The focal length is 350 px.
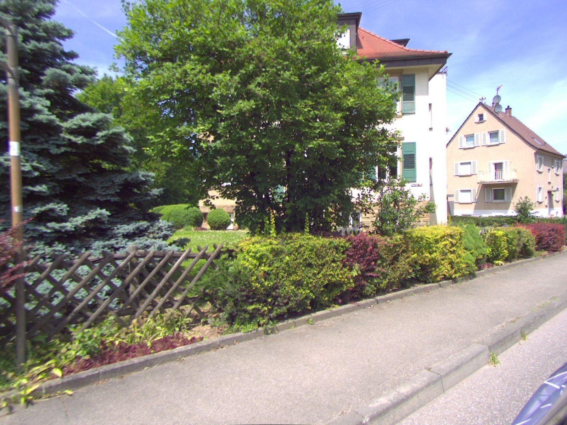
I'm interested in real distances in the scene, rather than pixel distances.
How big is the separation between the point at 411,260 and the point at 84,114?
516 cm

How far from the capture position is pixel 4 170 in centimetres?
375

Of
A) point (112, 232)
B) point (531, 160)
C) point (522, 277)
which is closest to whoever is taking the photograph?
point (112, 232)

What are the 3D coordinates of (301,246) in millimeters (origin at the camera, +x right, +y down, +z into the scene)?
(210, 382, 4146)

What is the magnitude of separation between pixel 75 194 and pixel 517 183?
124ft

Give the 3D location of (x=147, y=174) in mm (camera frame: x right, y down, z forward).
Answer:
(-2220, -600, 5645)

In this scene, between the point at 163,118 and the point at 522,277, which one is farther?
the point at 522,277

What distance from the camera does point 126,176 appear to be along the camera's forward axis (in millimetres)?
4712

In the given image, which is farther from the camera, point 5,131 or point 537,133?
point 537,133

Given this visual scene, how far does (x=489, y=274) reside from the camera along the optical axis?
734 cm

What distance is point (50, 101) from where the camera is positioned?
4776 mm

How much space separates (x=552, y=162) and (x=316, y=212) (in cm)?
3967

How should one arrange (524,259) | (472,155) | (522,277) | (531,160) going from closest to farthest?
(522,277) < (524,259) < (531,160) < (472,155)

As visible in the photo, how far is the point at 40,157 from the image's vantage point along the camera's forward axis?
4.21m

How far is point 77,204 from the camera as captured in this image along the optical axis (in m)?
4.76

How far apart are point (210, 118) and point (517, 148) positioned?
1461 inches

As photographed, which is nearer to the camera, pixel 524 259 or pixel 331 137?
pixel 331 137

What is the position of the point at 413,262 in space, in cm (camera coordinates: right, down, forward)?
(225, 83, 623)

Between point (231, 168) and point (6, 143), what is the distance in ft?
8.91

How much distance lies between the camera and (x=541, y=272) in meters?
7.80

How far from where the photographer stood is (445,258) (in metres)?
6.29

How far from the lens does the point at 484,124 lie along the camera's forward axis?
116 ft

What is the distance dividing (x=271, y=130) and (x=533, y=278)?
6256 millimetres
